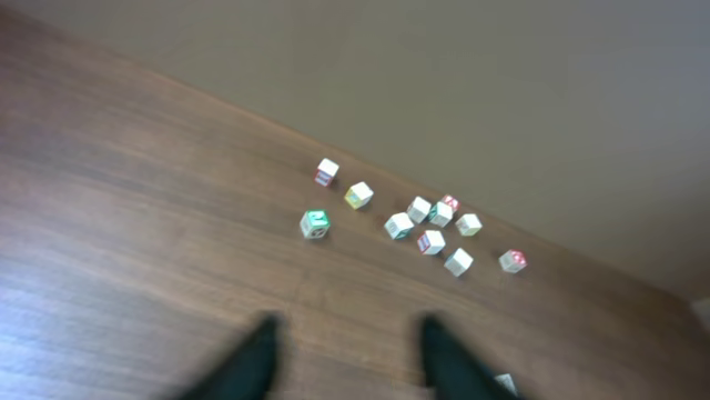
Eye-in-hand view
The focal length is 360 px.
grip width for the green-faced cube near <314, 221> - 41 millimeters
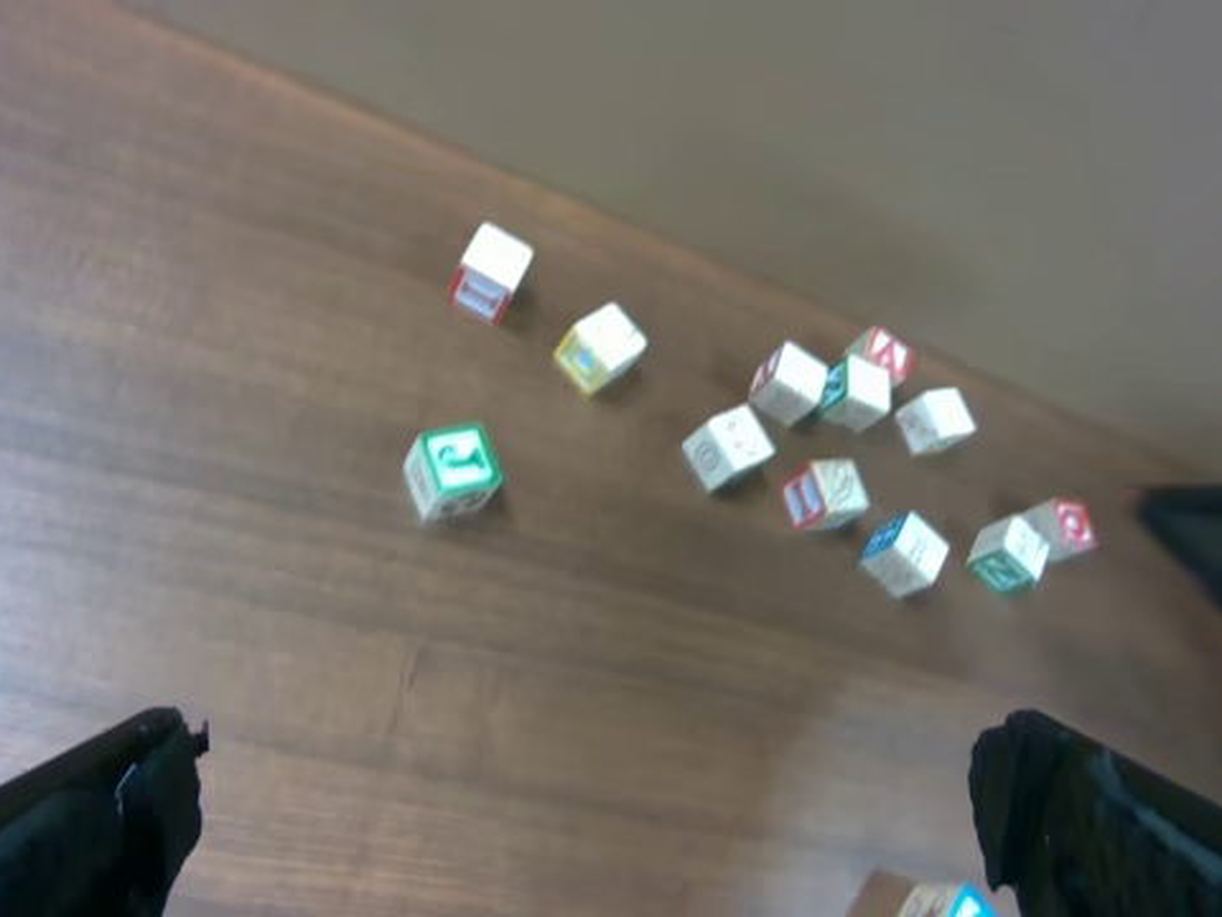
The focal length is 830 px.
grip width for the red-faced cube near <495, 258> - 29 millimeters
